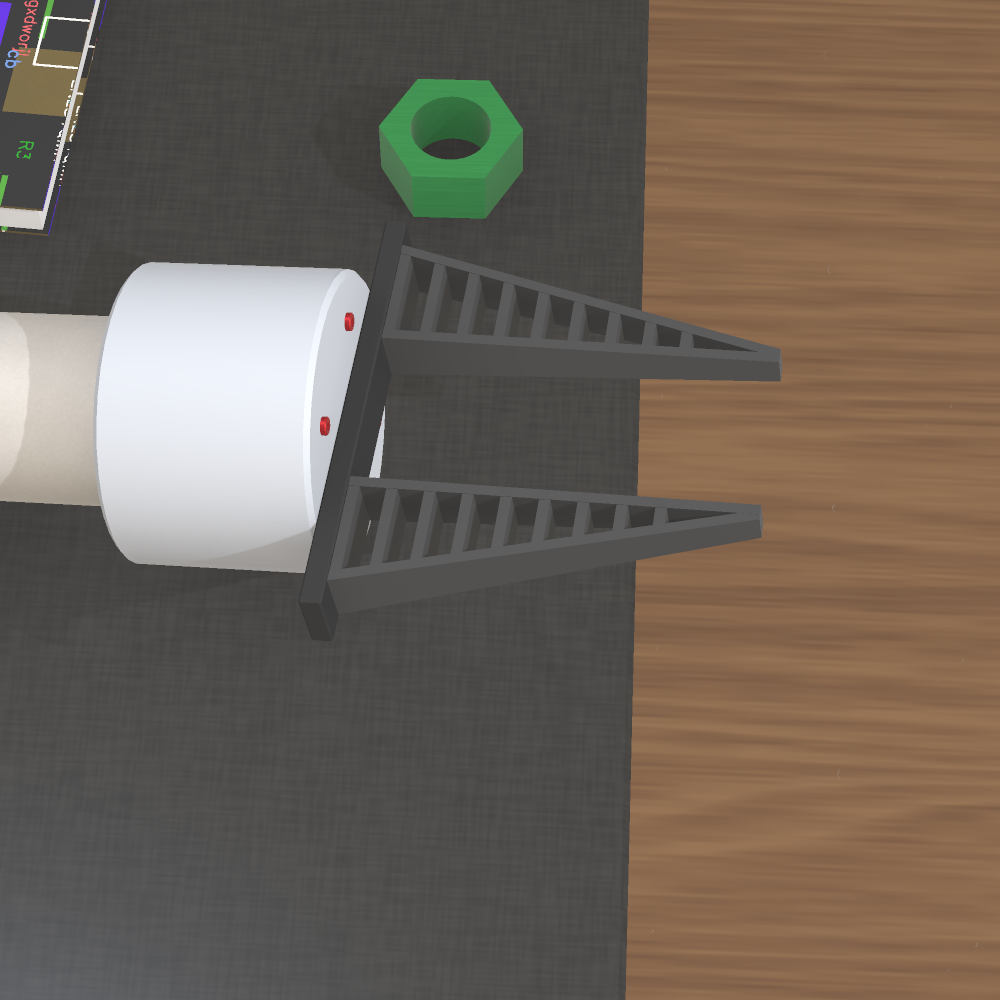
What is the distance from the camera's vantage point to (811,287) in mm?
1667

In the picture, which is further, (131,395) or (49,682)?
(49,682)

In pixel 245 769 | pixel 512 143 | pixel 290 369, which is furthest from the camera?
pixel 512 143

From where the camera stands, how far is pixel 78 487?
743 mm

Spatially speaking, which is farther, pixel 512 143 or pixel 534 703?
pixel 512 143

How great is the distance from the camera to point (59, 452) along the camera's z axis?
73.6cm

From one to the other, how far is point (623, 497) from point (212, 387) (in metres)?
0.108

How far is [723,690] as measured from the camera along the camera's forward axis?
152.5 centimetres

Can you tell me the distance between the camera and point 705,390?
1628 millimetres

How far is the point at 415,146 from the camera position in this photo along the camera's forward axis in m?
0.860

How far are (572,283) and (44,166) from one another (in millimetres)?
167

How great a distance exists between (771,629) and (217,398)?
0.870 meters

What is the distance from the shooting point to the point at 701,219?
1.694 meters

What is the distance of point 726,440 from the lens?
5.283 feet

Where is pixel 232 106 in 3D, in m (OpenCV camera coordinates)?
(-0.085, -0.125, 0.895)

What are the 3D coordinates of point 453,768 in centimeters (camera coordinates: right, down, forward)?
(-1.3, 7.4, 77.1)

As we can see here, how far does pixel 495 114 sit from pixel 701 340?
0.158 m
